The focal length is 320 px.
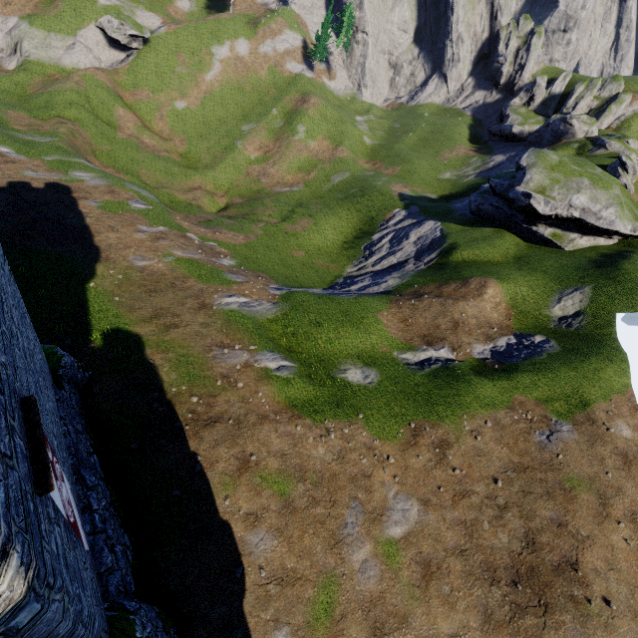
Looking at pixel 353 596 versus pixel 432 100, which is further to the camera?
pixel 432 100

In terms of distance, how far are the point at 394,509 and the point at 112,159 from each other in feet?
164

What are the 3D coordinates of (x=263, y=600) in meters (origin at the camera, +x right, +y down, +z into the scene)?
(-1.83, 9.32, 10.55)

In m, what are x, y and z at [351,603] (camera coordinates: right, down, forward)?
(1.14, 10.00, 11.21)

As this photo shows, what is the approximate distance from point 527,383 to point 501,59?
232 feet

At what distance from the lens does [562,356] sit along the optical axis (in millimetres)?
21031

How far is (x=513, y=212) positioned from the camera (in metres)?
33.1

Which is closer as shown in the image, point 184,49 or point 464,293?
point 464,293

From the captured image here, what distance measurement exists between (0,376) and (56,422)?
615 centimetres

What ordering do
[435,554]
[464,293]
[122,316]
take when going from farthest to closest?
[464,293]
[122,316]
[435,554]

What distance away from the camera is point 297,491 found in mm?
13375

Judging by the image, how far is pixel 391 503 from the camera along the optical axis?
1410cm

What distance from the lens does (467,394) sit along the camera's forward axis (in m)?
18.5

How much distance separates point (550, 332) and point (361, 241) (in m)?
23.6

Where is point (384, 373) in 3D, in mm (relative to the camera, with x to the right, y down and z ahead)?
(4158, 3459, 20312)

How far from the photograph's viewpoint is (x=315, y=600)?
10984 mm

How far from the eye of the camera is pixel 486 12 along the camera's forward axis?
62656 mm

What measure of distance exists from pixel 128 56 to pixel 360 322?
205 feet

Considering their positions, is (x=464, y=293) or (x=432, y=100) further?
(x=432, y=100)

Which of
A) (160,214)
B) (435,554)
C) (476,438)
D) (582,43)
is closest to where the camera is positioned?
(435,554)

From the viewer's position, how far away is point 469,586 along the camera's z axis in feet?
40.5

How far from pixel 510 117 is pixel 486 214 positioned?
1263 inches

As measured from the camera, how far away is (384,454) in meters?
15.8
